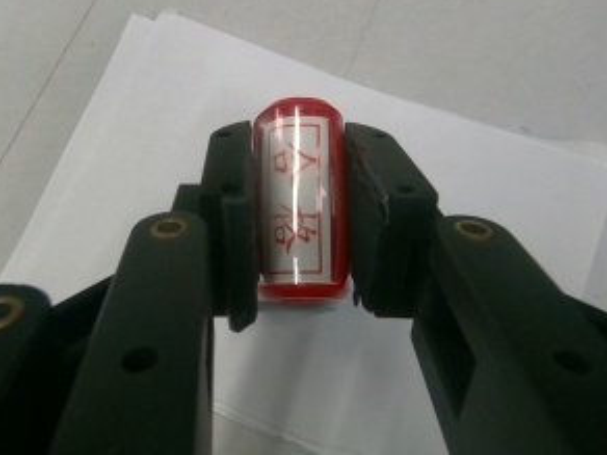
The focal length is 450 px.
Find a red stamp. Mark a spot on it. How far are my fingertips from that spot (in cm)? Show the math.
Where the fingertips would meet: at (286, 186), depth: about 10.8 cm
Red stamp: at (298, 206), depth: about 10.4 cm
Ahead = object depth - fingertip depth = 10.4 - 10.8 = -0.4 cm
Right of the fingertips: about 0.3 cm
Down from the fingertips: about 0.5 cm
Distance = sqrt(ahead^2 + right^2 + down^2) = sqrt((-0.4)^2 + 0.3^2 + 0.5^2) = 0.7 cm
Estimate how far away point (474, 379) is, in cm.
6.4
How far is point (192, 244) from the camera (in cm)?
7.6
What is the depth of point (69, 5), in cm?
15.7
